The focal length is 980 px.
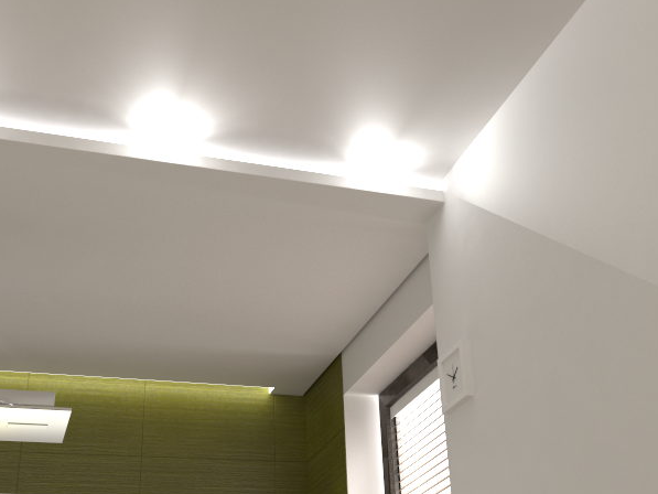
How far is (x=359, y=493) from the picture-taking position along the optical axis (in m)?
4.20

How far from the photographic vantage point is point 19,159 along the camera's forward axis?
2955mm

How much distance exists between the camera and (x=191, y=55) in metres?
2.69

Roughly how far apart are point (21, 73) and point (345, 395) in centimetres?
221

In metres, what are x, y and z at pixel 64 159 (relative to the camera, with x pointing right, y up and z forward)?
(-0.78, 0.26, 2.96)

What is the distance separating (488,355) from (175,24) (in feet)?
4.15

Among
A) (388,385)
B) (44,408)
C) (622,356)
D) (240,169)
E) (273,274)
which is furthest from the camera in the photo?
(388,385)

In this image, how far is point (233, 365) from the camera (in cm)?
452

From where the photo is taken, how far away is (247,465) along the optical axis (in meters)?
4.69

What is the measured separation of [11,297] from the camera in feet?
12.4

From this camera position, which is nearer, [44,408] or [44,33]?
[44,33]

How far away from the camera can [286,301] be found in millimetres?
3922

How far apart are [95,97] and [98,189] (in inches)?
14.7

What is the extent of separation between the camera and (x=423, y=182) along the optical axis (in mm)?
3311

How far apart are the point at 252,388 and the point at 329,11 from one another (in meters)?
2.70

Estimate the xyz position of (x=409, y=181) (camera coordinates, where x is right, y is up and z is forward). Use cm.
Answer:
(27, 22, 330)

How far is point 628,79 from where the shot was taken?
2288mm

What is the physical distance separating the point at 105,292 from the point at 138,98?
1150mm

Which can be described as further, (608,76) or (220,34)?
(220,34)

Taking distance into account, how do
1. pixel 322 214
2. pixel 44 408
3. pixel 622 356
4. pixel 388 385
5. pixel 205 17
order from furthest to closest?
pixel 388 385 → pixel 322 214 → pixel 44 408 → pixel 205 17 → pixel 622 356

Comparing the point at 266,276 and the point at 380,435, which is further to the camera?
the point at 380,435

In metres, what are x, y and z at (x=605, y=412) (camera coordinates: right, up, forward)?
(0.64, -0.38, 2.23)

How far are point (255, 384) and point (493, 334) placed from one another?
7.06 ft
